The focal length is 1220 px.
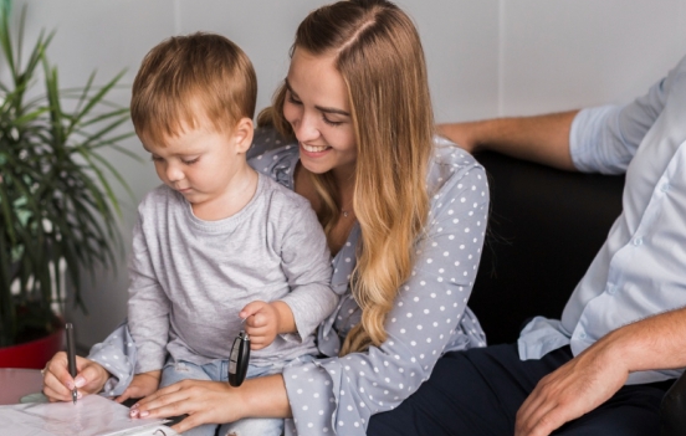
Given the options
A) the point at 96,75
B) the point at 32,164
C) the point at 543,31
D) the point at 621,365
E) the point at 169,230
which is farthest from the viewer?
the point at 96,75

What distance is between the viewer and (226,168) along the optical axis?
1.94 m

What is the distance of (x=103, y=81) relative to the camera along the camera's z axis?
3.73 metres

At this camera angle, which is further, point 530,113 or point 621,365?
point 530,113

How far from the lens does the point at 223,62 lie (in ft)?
6.26

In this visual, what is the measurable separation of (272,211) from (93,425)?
20.2 inches

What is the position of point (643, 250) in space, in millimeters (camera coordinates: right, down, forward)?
(501, 54, 2059)

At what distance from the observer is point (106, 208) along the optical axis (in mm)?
3241

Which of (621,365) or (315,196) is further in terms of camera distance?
(315,196)

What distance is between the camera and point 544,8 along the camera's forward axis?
2.54 metres

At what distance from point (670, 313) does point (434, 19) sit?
118 cm

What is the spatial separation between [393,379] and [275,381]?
20cm

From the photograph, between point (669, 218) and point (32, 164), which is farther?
point (32, 164)

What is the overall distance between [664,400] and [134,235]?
0.94 metres

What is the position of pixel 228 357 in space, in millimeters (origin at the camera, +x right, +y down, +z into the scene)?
(-192, 232, 2031)

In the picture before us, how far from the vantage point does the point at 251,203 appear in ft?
6.59

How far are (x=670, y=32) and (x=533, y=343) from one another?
0.68 metres

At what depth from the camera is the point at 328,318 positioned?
6.86ft

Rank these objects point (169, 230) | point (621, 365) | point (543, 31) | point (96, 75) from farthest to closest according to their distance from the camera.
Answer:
1. point (96, 75)
2. point (543, 31)
3. point (169, 230)
4. point (621, 365)

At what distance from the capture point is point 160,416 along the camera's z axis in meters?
1.74

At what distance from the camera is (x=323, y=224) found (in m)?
2.18

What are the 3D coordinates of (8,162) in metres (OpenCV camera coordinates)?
(-0.85, -0.14, 3.08)

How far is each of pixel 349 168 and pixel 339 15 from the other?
0.29 m
